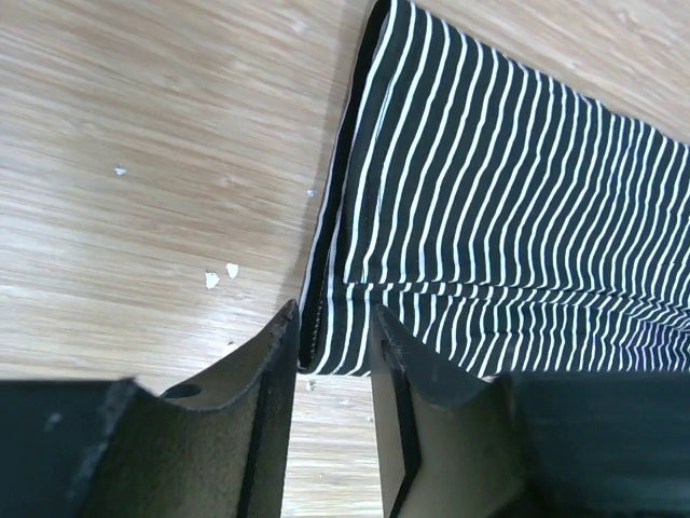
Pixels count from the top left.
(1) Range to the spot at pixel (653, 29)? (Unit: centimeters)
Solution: 24.2 centimeters
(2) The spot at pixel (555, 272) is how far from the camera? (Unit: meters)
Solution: 0.252 meters
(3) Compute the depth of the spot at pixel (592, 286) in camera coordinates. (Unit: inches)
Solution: 10.5 inches
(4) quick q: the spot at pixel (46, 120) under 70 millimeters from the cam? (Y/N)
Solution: N
